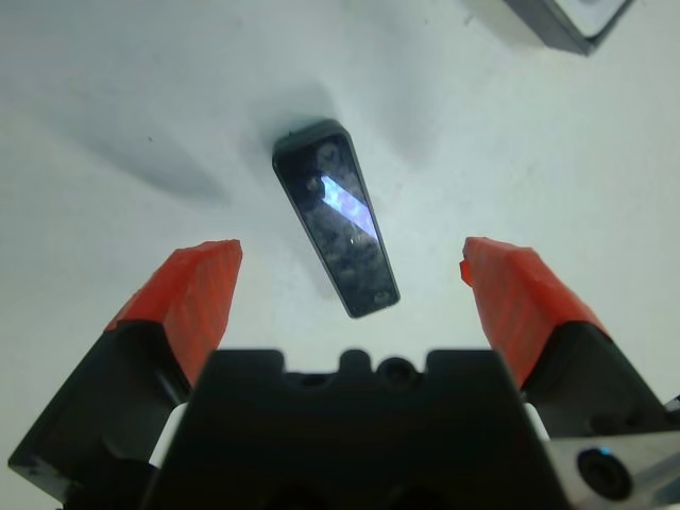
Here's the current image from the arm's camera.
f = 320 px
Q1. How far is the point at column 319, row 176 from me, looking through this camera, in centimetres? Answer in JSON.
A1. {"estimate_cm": 10.8}

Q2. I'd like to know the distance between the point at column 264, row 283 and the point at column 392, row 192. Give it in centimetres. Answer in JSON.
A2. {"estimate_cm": 7.6}

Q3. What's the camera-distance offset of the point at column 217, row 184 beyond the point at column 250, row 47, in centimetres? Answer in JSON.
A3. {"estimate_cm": 2.5}

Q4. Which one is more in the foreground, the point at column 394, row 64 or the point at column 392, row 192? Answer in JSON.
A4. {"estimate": "point at column 394, row 64"}

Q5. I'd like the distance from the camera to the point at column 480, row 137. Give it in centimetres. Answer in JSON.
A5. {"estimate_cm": 13.2}

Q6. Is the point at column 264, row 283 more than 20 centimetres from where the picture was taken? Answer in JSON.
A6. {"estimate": false}

